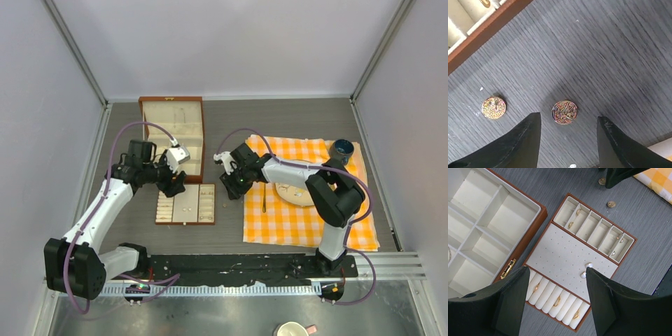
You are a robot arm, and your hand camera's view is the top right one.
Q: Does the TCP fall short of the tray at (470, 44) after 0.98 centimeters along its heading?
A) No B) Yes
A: B) Yes
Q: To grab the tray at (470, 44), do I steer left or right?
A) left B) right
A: A) left
